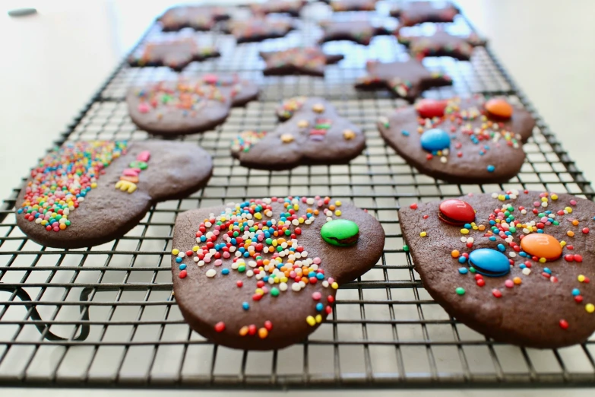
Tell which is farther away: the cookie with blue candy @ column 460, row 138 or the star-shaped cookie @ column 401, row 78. the star-shaped cookie
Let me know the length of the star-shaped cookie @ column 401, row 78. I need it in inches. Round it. 2 inches
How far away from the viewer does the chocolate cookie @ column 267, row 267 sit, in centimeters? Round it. 22 centimeters
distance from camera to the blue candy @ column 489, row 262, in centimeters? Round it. 21 centimeters
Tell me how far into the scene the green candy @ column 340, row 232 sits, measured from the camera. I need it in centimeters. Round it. 22 centimeters
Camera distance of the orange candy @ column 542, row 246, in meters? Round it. 0.22 meters
